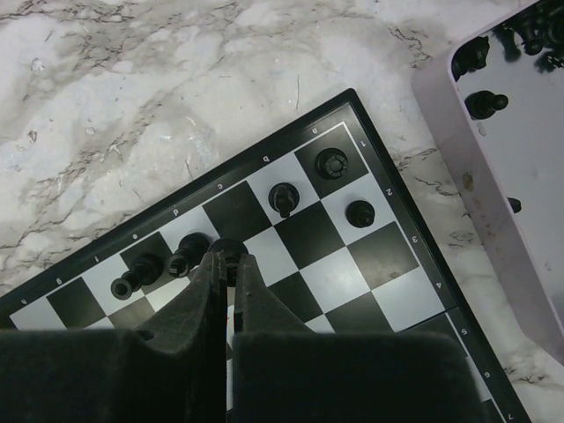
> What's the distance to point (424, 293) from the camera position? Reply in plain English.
Point (424, 293) sits about 23.5 centimetres away.
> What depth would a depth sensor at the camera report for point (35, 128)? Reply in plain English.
The camera is 24.0 centimetres from point (35, 128).
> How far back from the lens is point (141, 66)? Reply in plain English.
Roughly 23.2 centimetres from the viewpoint.
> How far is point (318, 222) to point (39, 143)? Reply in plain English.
That's roughly 19.1 centimetres.
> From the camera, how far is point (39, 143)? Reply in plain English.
Around 24.1 centimetres.
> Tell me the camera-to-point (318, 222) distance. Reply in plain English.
I'd estimate 22.9 centimetres.
